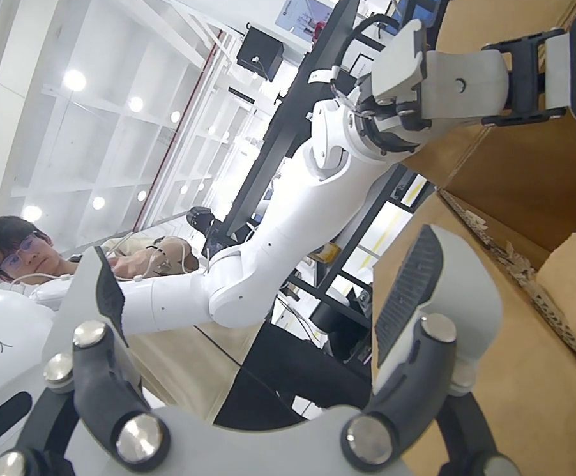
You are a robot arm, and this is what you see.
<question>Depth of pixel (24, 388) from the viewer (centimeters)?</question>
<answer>28.4 cm</answer>
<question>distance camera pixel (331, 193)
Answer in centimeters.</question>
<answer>35.6 cm</answer>
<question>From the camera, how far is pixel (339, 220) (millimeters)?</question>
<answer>385 mm</answer>
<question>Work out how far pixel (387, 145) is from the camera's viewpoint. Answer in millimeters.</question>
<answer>265 mm</answer>
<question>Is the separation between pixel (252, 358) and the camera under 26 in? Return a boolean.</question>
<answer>False</answer>
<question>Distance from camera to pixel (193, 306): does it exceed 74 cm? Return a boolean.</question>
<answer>False</answer>
